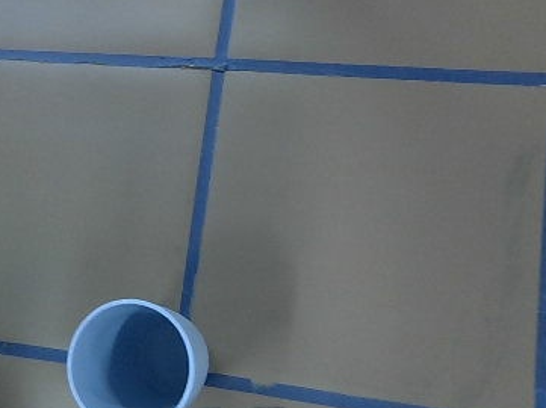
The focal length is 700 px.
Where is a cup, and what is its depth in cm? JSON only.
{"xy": [138, 360], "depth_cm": 51.6}
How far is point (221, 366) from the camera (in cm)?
50.7
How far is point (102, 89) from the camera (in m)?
0.57
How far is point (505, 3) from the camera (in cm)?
50.4
